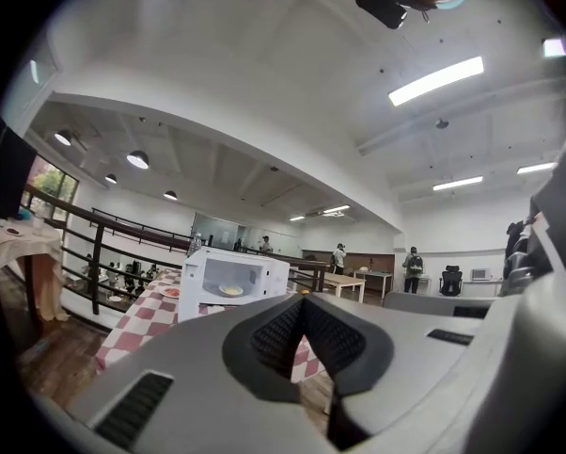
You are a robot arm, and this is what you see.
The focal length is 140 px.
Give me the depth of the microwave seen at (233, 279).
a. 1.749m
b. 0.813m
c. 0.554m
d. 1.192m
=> b.
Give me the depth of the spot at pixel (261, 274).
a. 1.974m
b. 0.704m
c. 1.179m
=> b.
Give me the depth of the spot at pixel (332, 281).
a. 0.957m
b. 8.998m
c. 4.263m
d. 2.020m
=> d.
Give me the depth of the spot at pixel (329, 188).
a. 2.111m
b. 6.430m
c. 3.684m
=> a.
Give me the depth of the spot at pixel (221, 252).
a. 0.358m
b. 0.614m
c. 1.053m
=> b.
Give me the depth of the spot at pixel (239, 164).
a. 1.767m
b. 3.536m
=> b.
